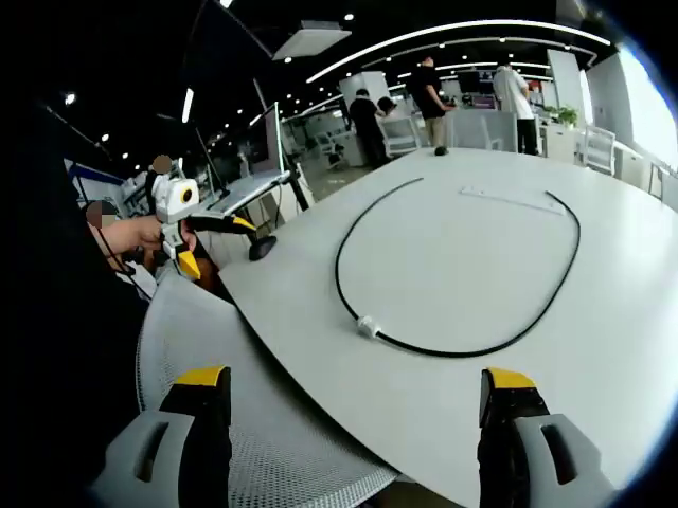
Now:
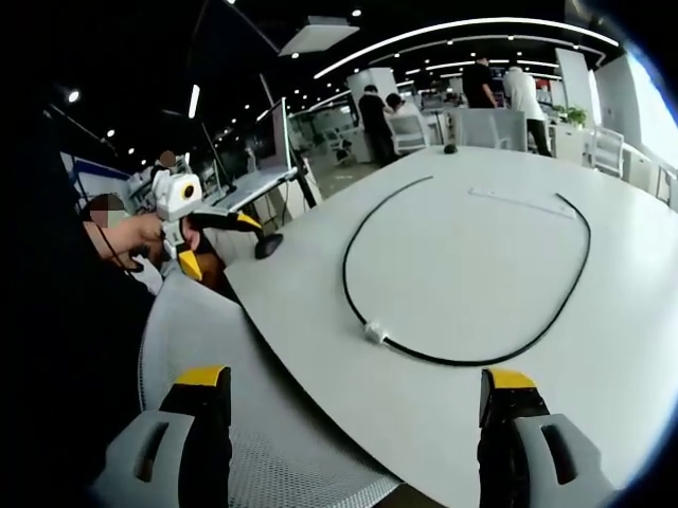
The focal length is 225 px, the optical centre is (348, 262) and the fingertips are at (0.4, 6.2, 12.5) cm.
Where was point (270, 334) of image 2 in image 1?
[266, 334]
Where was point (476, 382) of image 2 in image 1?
[475, 380]
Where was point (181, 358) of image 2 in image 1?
[179, 358]
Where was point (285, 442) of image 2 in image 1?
[283, 440]
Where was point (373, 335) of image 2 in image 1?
[365, 330]
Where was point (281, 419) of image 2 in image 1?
[277, 415]
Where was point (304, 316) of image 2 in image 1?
[298, 315]
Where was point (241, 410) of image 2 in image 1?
[239, 409]
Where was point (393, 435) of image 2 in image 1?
[389, 428]
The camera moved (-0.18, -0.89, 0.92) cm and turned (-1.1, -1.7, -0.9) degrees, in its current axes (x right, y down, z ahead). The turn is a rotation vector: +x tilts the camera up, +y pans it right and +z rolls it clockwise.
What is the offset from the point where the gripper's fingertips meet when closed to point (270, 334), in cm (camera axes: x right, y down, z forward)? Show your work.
Same point in image 1: (266, 334)
Lens distortion: small
Corrected for the turn = (266, 334) rotated by (1.1, 1.7, 0.9) degrees = (273, 327)
Shift in y = 327 - 334 = -7 px, too small to triangulate
Depth ≈ 33.5 cm
Right of the camera ≈ -12.6 cm
Down from the camera ≈ 11.7 cm
From the fingertips = (right, down, depth) - fingertips = (-12.6, 11.7, 33.5) - (0.4, 6.2, 12.5) = (-13.0, 5.5, 21.0) cm
Would closing now pinch that exact spot? no
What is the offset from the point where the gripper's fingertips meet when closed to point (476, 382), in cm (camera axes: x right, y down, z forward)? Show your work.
Same point in image 1: (475, 380)
Lens distortion: too large to triangulate
Depth ≈ 18.6 cm
Right of the camera ≈ 13.6 cm
Down from the camera ≈ 12.7 cm
From the fingertips = (right, down, depth) - fingertips = (13.6, 12.7, 18.6) - (0.4, 6.2, 12.5) = (13.2, 6.5, 6.1) cm
Would closing now pinch that exact spot? no
